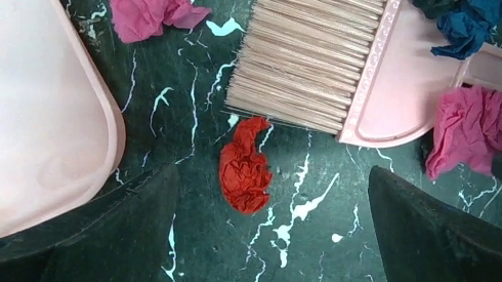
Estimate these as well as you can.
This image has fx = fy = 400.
In the camera view, which horizontal direction from the red wad at pixel x=246, y=165 is the gripper in? Answer in JSON. Answer: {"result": "right"}
Can you tell me which way the gripper should slide sideways to avoid the pink dustpan at pixel x=18, y=104? Answer in JSON. Answer: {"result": "right"}
are my fingertips left of the pink brush at pixel x=336, y=31? Answer in JSON. Answer: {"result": true}
with the pink dustpan at pixel x=18, y=104 as reference, is the red wad at pixel x=246, y=165 up or down in the image
Answer in JSON. Answer: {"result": "down"}
Answer up or down. In the frame, which way is the pink dustpan at pixel x=18, y=104 from the pink brush at pixel x=336, y=31? Answer in JSON. Answer: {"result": "down"}
